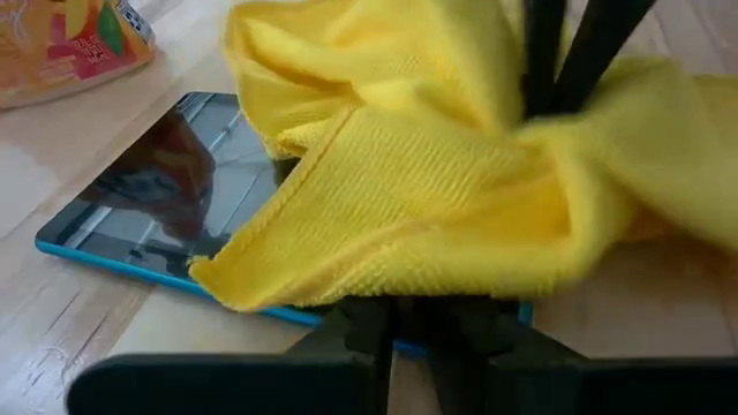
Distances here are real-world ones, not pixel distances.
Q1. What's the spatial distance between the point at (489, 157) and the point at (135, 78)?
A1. 0.244 metres.

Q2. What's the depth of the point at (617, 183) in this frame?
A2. 0.097 metres.

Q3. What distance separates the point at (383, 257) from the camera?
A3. 0.087 metres.

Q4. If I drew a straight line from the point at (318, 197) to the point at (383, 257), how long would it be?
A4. 0.031 metres.

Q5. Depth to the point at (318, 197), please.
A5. 0.107 metres.

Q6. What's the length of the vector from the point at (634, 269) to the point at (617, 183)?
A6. 0.029 metres.

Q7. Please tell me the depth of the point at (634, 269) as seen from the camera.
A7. 0.107 metres.

